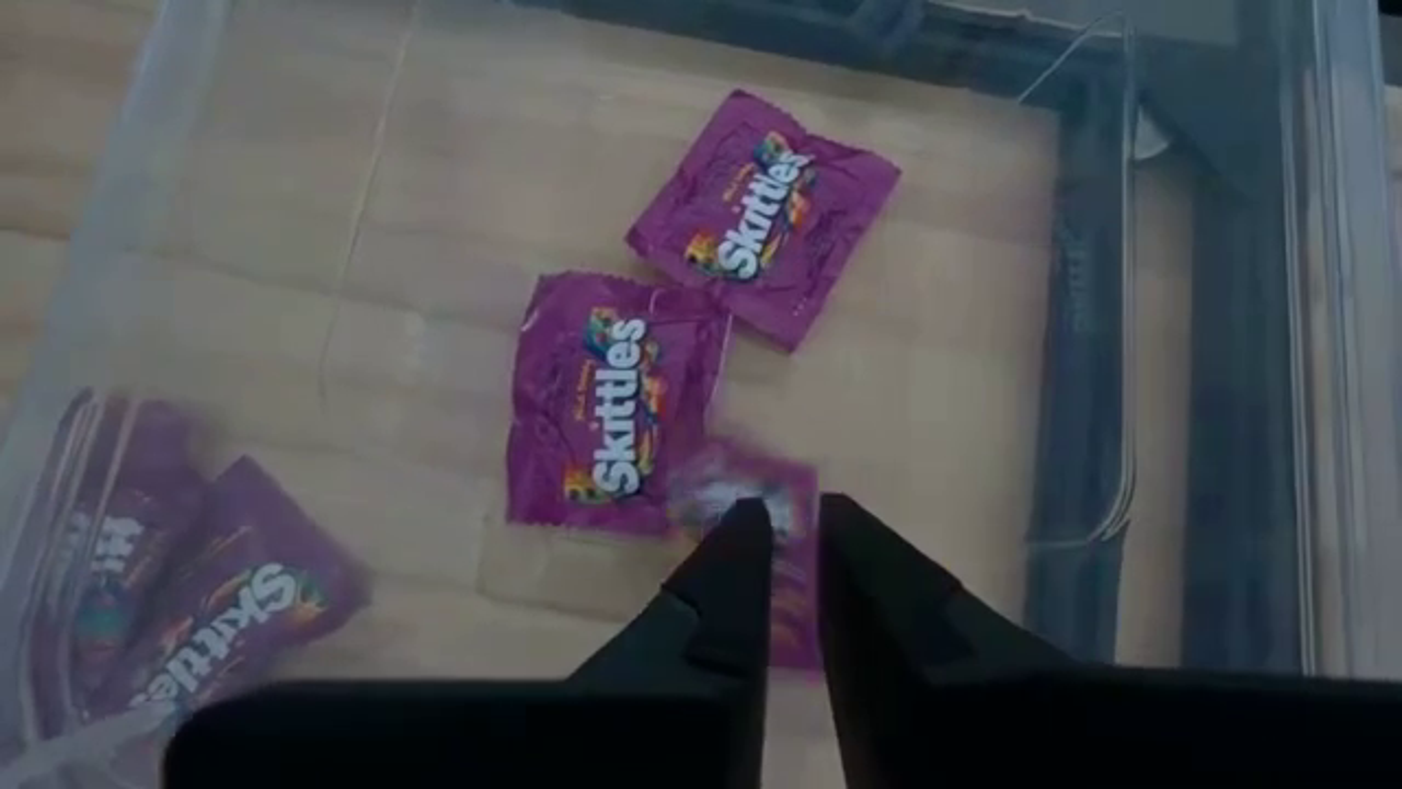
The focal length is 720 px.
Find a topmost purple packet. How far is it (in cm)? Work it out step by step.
Position in the image: (752, 226)
Edges: (686, 158), (846, 261)
Apparent size = sqrt((846 - 686)^2 + (261 - 158)^2) = 190 px
Physical size: about 6.9 cm
Distance = focal length * physical size / apparent size = 720 * 6.9 / 190 = 26.1 cm
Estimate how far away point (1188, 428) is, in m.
0.256
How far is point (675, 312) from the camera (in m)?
0.243
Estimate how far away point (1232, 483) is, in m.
0.242
